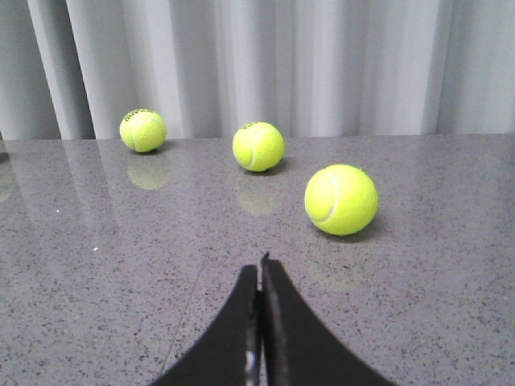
For a two-finger grasp, how wide is the tennis ball at [340, 197]? Roughly is fine.

Somewhere near 64 mm.

What is the distance between the camera and the tennis ball at [340, 197]? Roughly is fine.

Looks like 345 mm.

